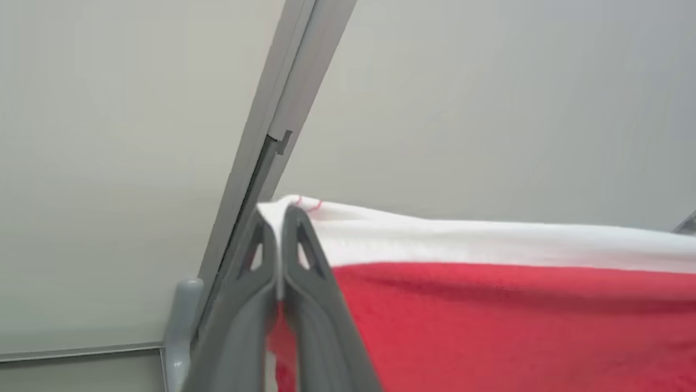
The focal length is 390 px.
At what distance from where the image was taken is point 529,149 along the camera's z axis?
56.5 cm

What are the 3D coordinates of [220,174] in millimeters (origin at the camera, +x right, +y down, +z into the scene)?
(-144, -23, 428)

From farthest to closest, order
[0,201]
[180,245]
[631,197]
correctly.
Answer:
[631,197] > [180,245] > [0,201]

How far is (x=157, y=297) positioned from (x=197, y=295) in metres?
0.055

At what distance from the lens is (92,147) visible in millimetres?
355

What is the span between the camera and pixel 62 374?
50.6 cm

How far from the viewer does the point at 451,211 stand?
1.967 ft

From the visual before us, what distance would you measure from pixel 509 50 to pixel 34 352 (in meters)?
0.718

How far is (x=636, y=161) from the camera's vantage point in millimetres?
653

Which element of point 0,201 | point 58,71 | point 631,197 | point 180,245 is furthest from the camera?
point 631,197

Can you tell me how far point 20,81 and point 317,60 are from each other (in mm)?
270

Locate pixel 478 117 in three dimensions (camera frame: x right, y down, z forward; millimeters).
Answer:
(156, -95, 499)

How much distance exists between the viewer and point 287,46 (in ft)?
1.195

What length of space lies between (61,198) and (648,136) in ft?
2.578

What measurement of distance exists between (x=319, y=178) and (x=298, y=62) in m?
0.153

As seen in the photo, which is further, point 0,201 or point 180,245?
point 180,245

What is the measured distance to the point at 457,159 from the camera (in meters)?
0.535

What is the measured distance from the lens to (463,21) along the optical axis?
41.1 cm

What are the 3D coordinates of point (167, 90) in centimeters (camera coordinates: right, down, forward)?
(-16.9, -10.0, 34.8)

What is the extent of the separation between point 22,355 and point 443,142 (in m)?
0.635

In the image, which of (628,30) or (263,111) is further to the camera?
(628,30)

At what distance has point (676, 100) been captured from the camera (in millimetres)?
592

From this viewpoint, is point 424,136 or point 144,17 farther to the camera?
point 424,136
